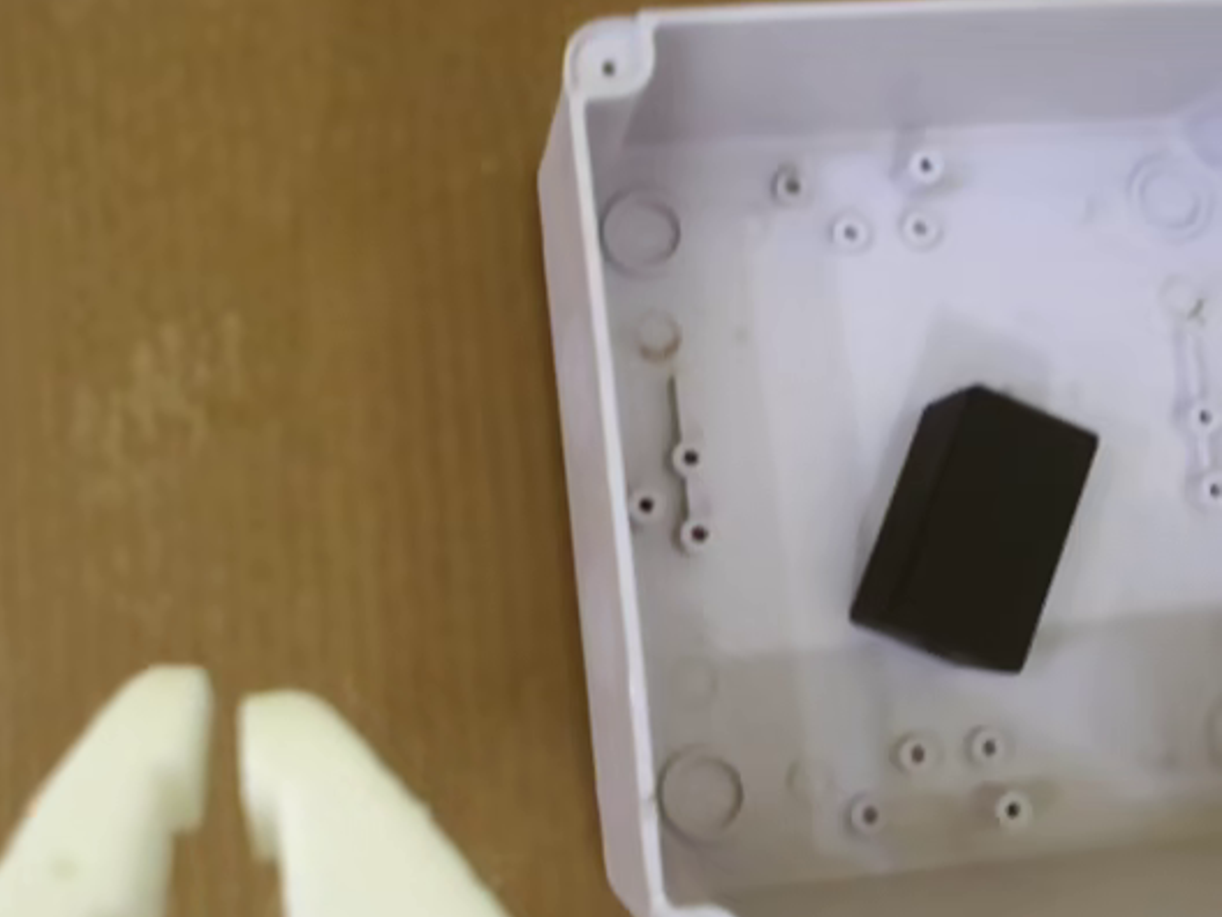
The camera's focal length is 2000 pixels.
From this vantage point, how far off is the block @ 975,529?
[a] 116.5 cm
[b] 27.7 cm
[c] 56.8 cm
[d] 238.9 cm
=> [b] 27.7 cm
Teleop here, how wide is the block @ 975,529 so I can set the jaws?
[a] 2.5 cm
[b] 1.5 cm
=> [a] 2.5 cm
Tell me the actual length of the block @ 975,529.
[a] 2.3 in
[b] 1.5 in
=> [b] 1.5 in
